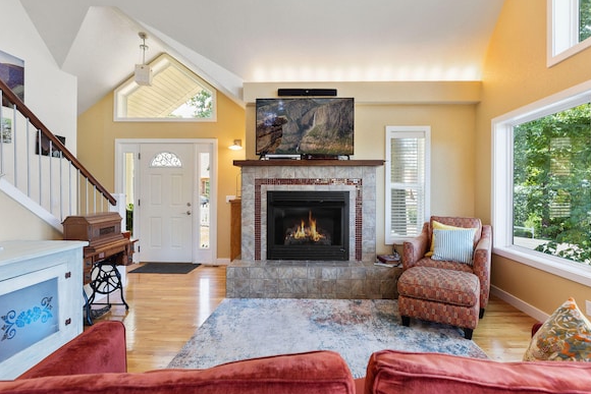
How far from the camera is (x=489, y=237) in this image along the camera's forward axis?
3121 millimetres

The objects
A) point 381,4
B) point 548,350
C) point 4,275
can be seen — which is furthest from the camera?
point 381,4

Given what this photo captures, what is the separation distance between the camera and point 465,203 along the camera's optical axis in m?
3.83

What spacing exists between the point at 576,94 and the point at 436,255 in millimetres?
1833

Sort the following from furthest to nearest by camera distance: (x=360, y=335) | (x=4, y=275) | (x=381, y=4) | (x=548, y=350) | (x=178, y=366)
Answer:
(x=381, y=4), (x=360, y=335), (x=178, y=366), (x=4, y=275), (x=548, y=350)

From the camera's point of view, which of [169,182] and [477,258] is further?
[169,182]

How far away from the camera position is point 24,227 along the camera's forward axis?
2.31m

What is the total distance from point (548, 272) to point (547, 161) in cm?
105

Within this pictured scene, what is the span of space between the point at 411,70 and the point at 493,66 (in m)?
0.93

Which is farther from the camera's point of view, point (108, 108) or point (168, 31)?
point (108, 108)

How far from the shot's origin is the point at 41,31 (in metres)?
3.62

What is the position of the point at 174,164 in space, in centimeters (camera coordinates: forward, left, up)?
(497, 197, 54)

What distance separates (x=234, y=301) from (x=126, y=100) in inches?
155

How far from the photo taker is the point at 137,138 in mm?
4974

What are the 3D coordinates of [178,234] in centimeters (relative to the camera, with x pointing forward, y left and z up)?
(497, 189, -61)

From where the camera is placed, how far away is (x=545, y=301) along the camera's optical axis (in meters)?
2.64

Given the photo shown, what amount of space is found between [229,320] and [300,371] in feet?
8.12

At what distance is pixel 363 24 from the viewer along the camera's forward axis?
345cm

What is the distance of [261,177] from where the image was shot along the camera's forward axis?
3.73 meters

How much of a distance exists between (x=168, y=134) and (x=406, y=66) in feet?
12.3

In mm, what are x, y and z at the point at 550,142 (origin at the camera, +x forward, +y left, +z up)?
(2755, -2455, 529)

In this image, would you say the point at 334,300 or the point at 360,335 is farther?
the point at 334,300

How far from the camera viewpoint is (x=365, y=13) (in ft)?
11.0
